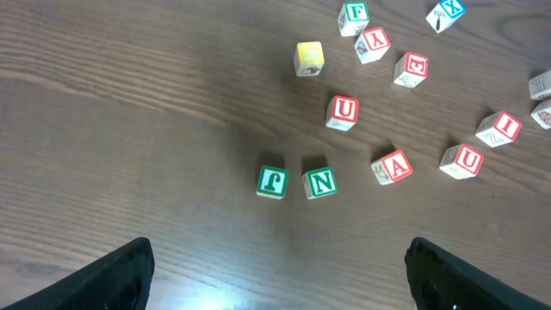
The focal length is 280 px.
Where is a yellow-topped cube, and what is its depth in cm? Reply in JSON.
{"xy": [308, 58], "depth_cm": 34.6}
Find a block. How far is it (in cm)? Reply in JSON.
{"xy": [498, 130], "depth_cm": 34.5}
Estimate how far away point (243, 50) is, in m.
0.372
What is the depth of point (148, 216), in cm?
31.2
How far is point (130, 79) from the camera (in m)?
0.348
